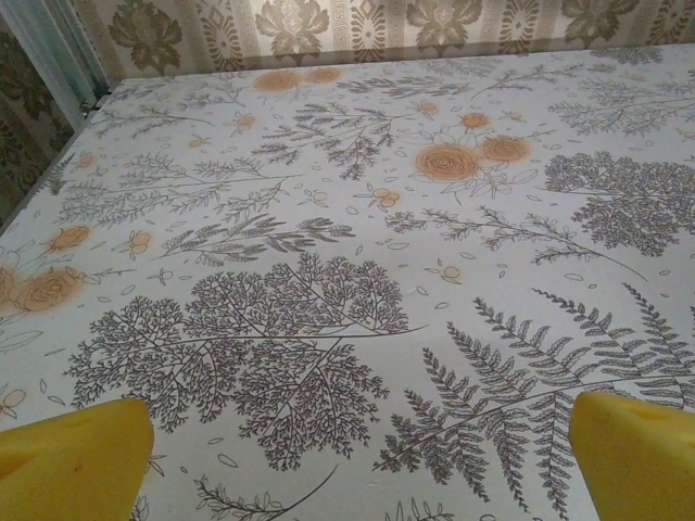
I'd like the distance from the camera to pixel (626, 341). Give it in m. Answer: 0.182
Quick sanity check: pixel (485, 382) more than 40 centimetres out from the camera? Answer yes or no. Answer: No
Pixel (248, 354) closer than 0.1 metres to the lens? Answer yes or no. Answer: No
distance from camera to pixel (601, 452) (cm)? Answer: 8.3
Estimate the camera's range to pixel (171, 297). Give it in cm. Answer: 21.4
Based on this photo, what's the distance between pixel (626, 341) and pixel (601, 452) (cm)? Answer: 12.1
